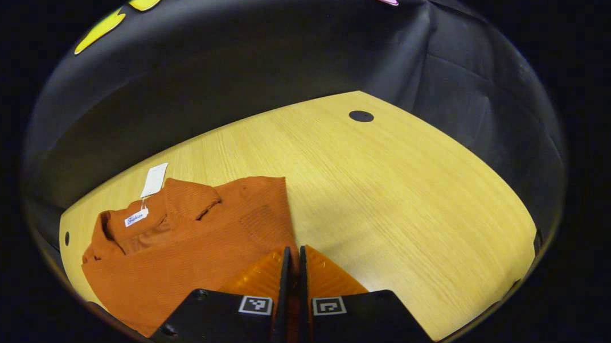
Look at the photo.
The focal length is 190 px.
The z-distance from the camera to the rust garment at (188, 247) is 157 millimeters.
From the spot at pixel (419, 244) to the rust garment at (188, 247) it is 264 millimeters.
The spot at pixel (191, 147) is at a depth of 317 millimeters.
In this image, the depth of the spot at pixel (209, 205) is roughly 199 millimeters.
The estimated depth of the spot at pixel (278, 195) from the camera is 214 millimeters.
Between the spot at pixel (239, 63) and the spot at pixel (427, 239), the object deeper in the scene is the spot at pixel (239, 63).
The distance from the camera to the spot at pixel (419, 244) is 163 millimeters.
